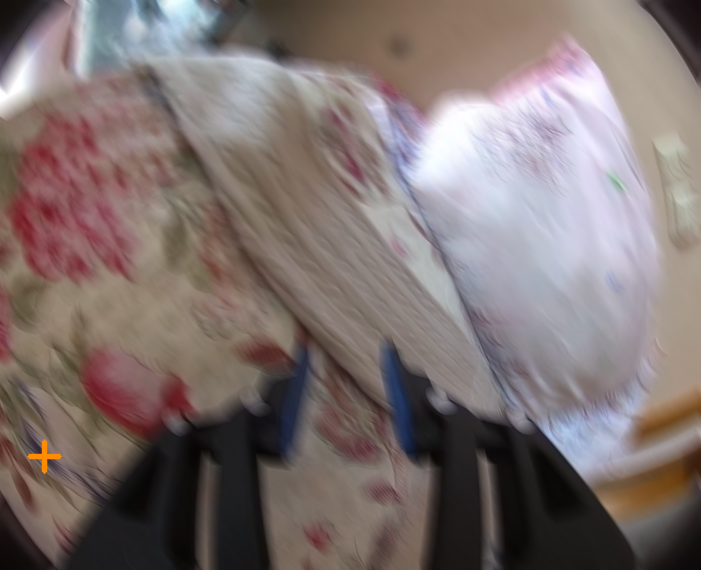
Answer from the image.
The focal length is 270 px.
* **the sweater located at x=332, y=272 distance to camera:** 16.1 cm
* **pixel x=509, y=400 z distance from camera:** 36.2 cm
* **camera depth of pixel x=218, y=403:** 9.7 cm
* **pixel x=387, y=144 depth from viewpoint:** 27.4 cm
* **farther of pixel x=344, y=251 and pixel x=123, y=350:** pixel x=344, y=251
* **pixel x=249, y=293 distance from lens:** 12.4 cm
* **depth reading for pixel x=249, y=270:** 12.6 cm
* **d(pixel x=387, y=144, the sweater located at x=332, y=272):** 19.8 cm
